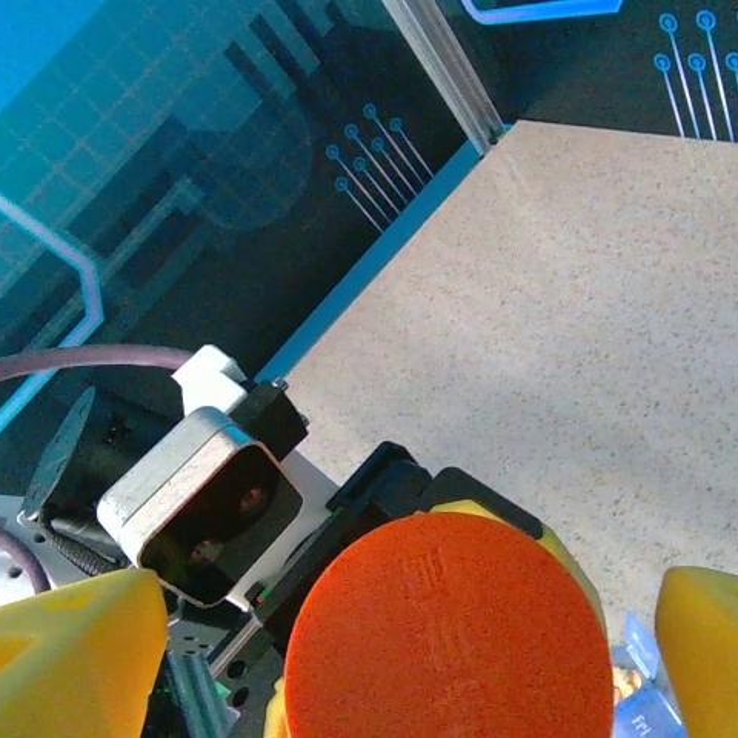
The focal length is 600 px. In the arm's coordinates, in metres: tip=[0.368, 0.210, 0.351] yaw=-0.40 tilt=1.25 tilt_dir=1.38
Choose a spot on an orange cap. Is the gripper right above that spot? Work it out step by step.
Orange cap: pixel (445, 626)
Spot straight below the gripper: (409, 598)
Gap right in the picture ≈ 0.007 m
Gap up in the picture ≈ -0.007 m
Picture right, in the arm's axes = (cos(yaw), sin(yaw)) = (cos(-0.40), sin(-0.40)) = (0.921, -0.389)
Picture up, in the arm's axes = (-sin(yaw), cos(yaw)) = (0.389, 0.921)
Move = gap right × picture right + gap up × picture up = 0.007 × (0.921, -0.389) + (-0.007) × (0.389, 0.921) = (0.004, -0.009) m
Goal = tip + move = (0.368, 0.210) + (0.004, -0.009) = (0.372, 0.201) m
Distance to move = √(0.004² + (-0.009)²) = 0.010 m
Lined up (within 0.02 m)? 0.010 < 0.02, so yes
